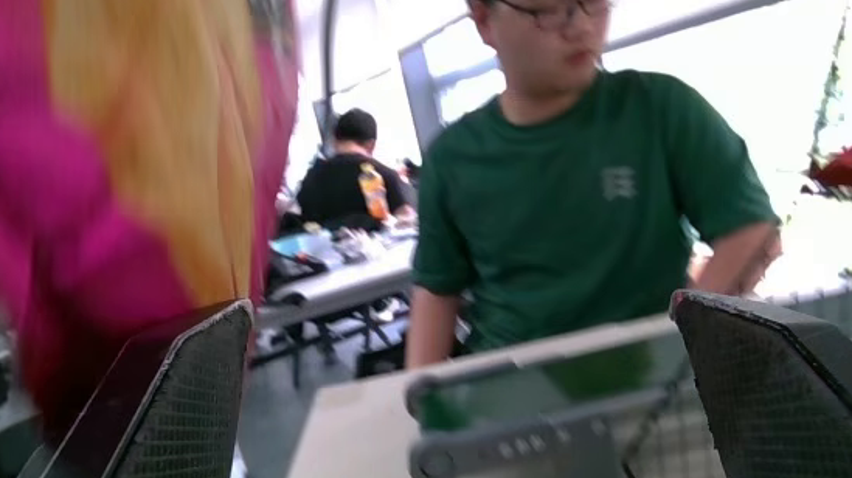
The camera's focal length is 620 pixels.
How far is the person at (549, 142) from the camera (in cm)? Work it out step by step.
Real span ≈ 43.0 cm
Edges: (432, 142), (745, 142)
Apparent span = 745 - 432 = 313 px
Depth = focal length · real span / apparent span = 620 · 43.0 / 313 = 85.2 cm
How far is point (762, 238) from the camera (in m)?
0.816
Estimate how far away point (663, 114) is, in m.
0.830
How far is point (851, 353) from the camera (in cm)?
7.1
